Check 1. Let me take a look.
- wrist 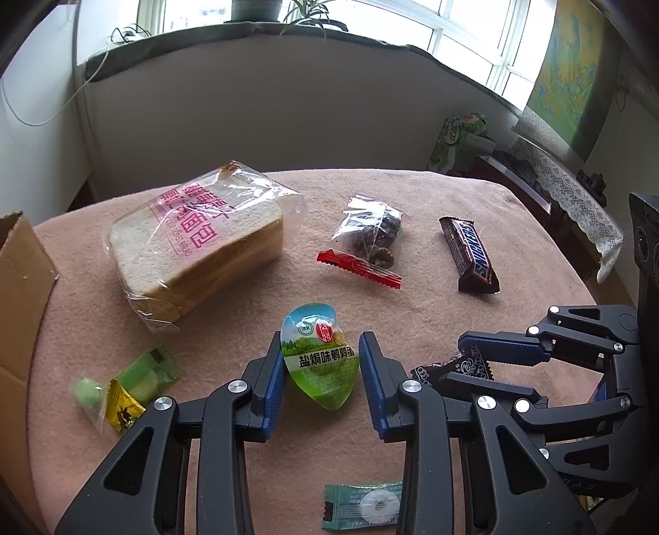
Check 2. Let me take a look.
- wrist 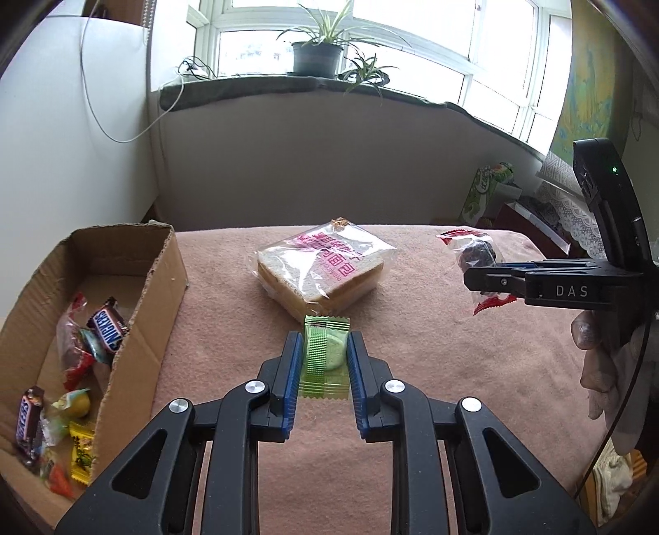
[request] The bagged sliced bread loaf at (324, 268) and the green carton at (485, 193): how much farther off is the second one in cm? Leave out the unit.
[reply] 57.6
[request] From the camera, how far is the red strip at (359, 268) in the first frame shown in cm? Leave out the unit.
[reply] 15.9
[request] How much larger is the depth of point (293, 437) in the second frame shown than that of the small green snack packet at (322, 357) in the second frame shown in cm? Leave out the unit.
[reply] 2.7
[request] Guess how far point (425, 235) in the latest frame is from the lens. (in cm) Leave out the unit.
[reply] 34.1
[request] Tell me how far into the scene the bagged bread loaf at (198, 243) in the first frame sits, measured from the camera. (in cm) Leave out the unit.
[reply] 11.1
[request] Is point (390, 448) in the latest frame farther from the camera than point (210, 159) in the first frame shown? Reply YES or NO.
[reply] NO
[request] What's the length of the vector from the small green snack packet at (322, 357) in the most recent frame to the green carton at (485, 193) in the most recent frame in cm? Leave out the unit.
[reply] 97.1
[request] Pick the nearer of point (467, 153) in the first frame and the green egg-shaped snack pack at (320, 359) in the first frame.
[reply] green egg-shaped snack pack at (320, 359) in the first frame
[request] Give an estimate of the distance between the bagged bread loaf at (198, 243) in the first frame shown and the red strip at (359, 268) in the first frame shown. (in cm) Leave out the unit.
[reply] 9.7
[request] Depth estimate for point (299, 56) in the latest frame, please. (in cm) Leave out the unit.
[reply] 51.3
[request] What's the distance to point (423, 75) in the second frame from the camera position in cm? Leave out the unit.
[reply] 113.2
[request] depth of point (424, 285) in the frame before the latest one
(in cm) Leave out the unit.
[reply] 17.2
